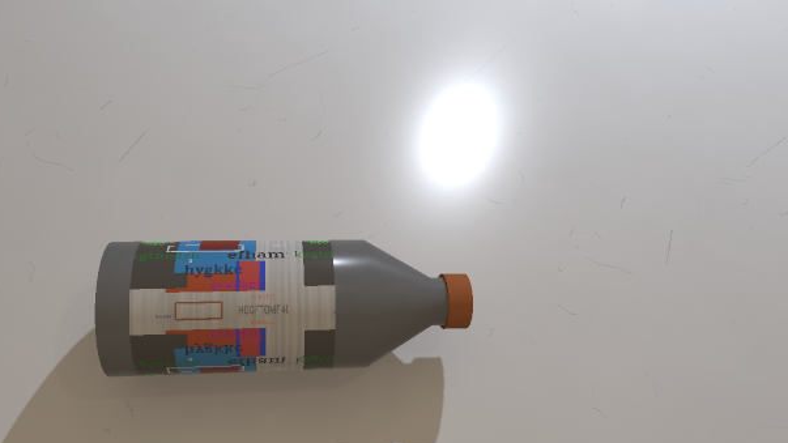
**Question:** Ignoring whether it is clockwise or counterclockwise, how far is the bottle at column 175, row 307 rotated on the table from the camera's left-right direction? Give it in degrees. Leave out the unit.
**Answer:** 6

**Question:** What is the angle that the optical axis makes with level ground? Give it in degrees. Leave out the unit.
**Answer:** 54

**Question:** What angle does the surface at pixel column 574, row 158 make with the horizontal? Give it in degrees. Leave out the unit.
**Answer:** 0

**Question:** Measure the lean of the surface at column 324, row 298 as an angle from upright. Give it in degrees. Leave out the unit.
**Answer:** 67

